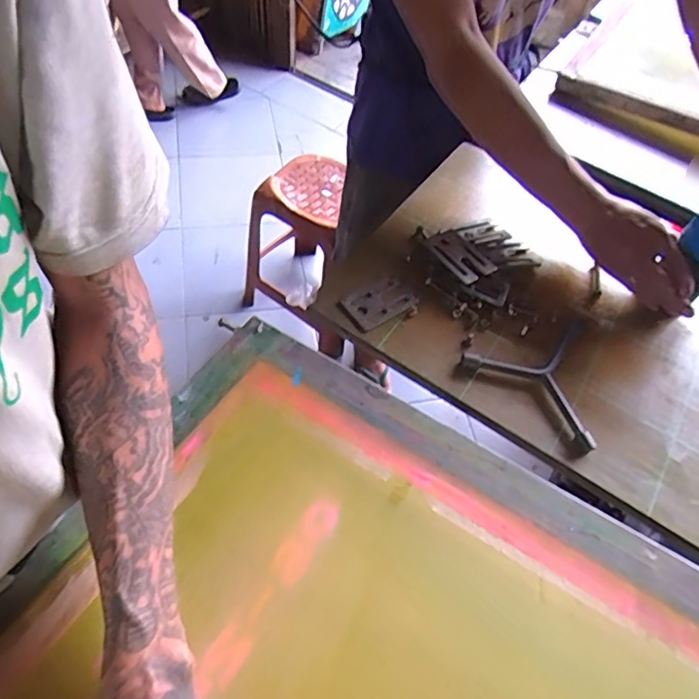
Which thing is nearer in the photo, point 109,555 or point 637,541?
point 109,555

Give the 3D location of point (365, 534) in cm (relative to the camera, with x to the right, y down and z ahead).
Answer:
(1.2, 14.6, 43.0)

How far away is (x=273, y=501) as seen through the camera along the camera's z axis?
0.432 m

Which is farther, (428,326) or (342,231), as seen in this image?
(342,231)

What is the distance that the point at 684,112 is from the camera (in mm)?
835

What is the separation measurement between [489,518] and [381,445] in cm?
10.7

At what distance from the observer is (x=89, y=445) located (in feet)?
1.180

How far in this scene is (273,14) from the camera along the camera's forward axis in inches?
46.93

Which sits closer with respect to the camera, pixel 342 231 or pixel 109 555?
pixel 109 555

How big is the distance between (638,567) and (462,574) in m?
0.139

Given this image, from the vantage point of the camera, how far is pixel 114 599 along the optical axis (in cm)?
33.3

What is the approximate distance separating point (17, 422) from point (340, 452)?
24.8cm

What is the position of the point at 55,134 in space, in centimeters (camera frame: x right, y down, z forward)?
(-14.3, -10.5, 26.4)

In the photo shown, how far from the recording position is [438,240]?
66.9 cm

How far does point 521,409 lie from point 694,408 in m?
0.199

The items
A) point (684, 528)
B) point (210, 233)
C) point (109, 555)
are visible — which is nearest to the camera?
point (109, 555)

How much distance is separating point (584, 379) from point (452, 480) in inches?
9.04

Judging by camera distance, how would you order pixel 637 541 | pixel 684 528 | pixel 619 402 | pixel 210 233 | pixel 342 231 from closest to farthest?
pixel 637 541 → pixel 684 528 → pixel 619 402 → pixel 342 231 → pixel 210 233

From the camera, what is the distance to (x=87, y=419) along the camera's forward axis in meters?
0.360

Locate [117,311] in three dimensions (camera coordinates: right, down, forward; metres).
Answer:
(-0.157, -0.026, 0.366)

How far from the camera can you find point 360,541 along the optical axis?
0.426m

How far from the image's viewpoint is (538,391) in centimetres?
56.1

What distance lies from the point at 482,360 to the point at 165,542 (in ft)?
1.187
